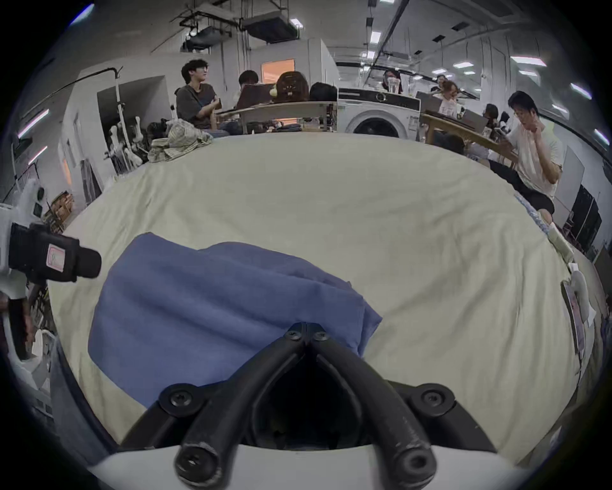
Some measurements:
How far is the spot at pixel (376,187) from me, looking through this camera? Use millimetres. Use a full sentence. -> The camera depth at the spot at pixel (376,187) is 286 mm.
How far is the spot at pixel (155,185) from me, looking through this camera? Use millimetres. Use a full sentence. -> The camera depth at the spot at pixel (155,185) is 372 mm.
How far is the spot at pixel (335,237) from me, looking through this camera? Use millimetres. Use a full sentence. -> The camera depth at the spot at pixel (335,237) is 198 mm.
